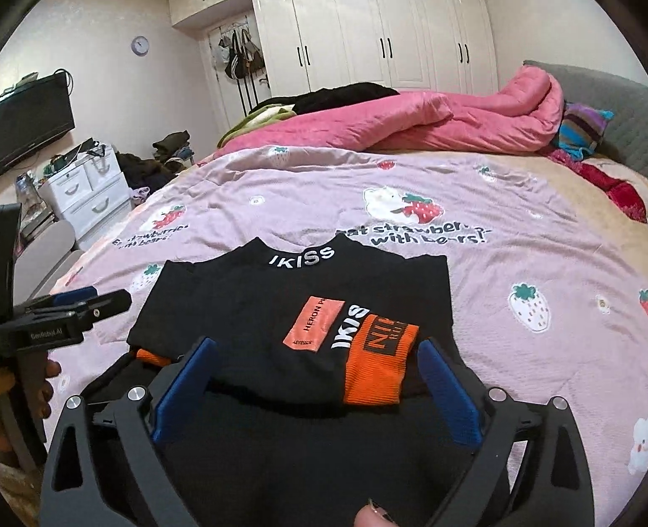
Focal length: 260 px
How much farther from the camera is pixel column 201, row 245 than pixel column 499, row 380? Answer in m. 0.256
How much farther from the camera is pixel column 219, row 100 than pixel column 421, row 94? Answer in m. 1.926
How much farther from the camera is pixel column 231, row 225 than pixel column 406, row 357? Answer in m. 0.258
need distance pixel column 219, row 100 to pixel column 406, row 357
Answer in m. 3.643
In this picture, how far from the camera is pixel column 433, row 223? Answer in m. 0.396
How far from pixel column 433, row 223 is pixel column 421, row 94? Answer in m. 0.708
